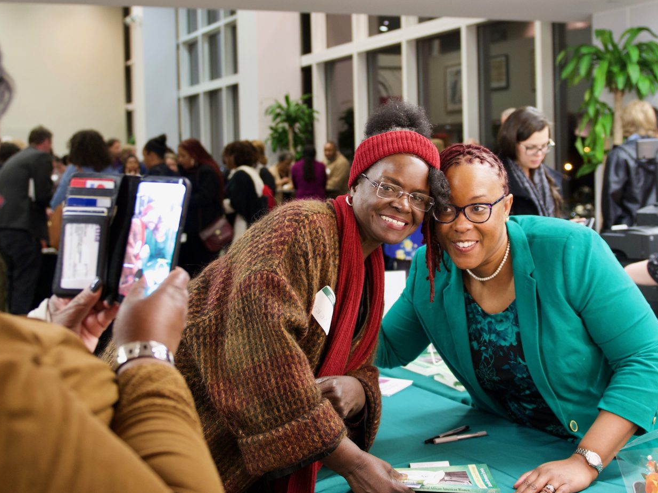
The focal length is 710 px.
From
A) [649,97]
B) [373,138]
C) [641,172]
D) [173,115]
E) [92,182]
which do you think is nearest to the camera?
[373,138]

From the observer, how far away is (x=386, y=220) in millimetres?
1572

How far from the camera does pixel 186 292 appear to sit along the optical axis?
0.90 meters

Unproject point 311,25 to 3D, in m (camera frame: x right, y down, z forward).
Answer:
(-0.30, -3.73, 11.90)

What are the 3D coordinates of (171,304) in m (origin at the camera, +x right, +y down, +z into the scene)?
(-0.19, 0.07, 0.85)

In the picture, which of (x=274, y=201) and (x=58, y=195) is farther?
(x=274, y=201)

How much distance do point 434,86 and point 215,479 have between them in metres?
9.31

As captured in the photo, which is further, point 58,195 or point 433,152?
point 58,195

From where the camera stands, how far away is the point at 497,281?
182 centimetres

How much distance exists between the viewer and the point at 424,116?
1.86 m

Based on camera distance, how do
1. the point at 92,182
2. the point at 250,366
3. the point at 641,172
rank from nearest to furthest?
the point at 250,366 → the point at 92,182 → the point at 641,172

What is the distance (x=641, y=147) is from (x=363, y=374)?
3.25 metres

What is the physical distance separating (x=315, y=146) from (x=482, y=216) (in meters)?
10.3

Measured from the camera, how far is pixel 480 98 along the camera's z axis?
29.0ft

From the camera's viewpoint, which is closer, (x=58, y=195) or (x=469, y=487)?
(x=469, y=487)

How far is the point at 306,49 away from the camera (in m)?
12.1

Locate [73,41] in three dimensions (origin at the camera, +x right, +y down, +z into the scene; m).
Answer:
(-6.14, -4.94, 16.79)

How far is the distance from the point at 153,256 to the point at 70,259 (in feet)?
0.78

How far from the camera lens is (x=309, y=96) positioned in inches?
460

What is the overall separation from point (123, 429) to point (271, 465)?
2.34 feet

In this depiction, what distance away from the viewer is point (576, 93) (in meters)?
7.66

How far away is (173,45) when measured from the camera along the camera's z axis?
15.8 metres

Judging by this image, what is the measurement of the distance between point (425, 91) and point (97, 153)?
5.89m
